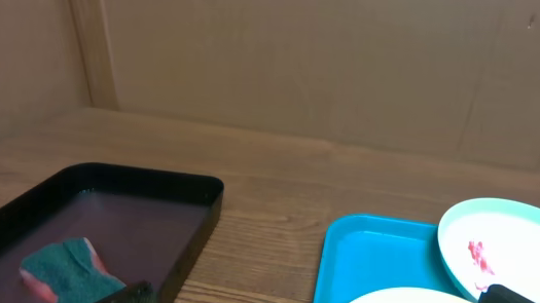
1. To tow the tray seen at column 381, row 251 toward the nearer side edge of the picture, do you pull it left?
A) no
B) yes
A)
2. As a diptych made by cutting this image in two, which panel omits the sponge, left or right?
A) left
B) right
B)
3. Which sideways error, right or left from the camera's view, does the gripper have when the sponge is the reference?
A) left
B) right
B)
